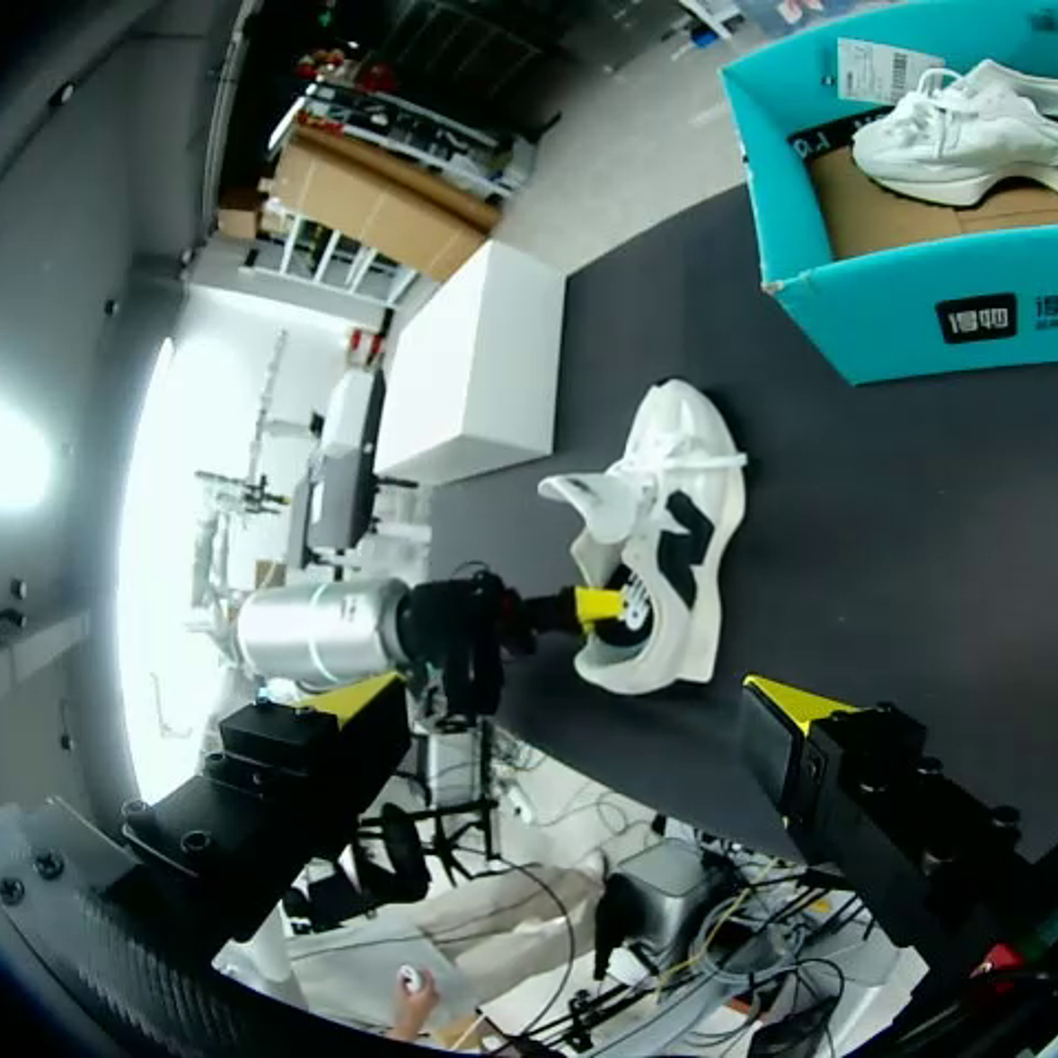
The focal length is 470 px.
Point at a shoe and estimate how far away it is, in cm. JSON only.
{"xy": [664, 512], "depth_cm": 37.4}
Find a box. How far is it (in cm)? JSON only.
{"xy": [320, 181], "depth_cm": 226.7}
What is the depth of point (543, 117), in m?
2.640
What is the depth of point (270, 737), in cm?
6.4
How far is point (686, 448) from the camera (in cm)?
37.9
